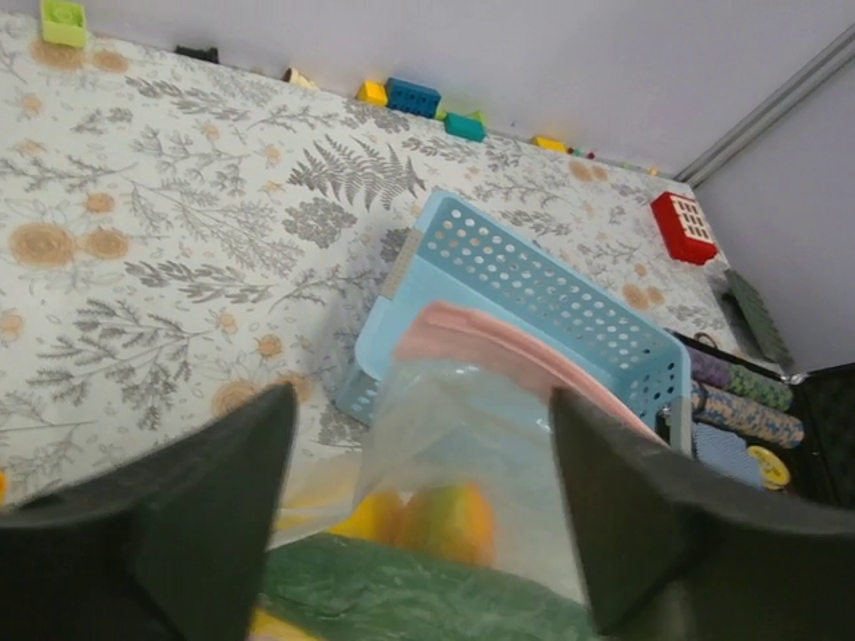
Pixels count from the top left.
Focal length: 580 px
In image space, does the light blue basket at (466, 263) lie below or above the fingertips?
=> above
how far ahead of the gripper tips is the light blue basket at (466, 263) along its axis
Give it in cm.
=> approximately 32.5 cm
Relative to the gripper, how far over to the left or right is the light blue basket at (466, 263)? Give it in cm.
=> right by 3.9 cm
